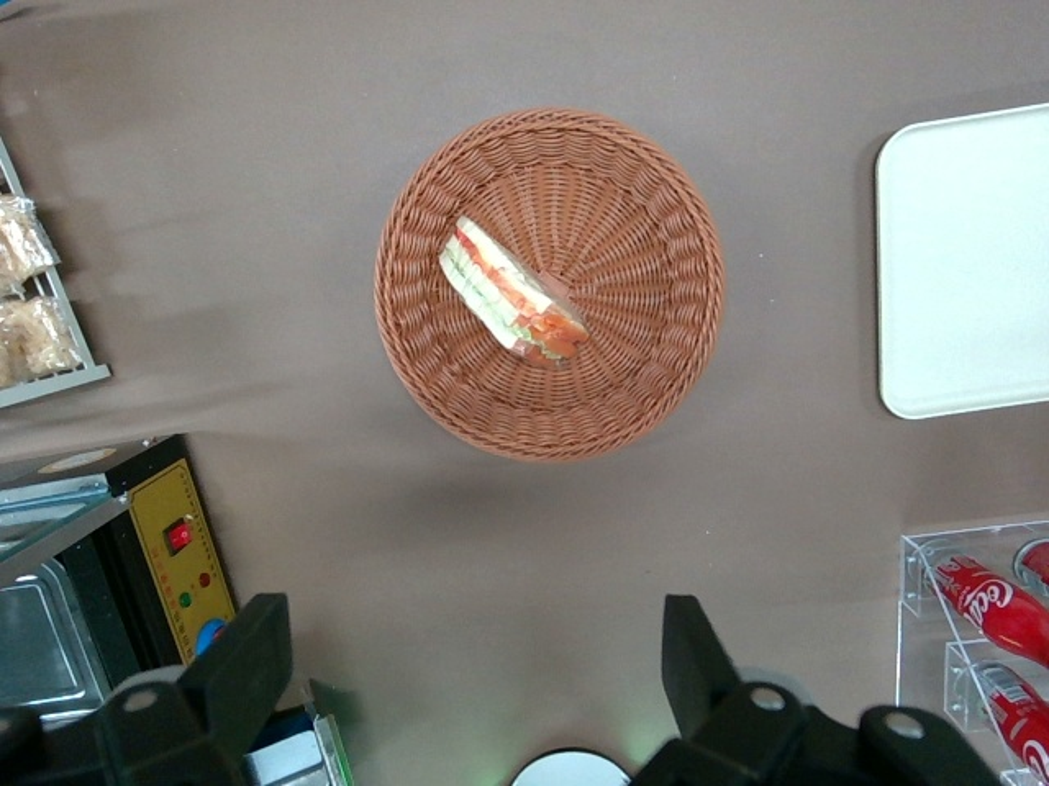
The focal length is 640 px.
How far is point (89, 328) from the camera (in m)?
0.601
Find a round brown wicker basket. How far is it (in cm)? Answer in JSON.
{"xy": [566, 187], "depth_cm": 55.4}
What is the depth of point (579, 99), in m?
0.548
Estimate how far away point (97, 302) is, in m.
0.595
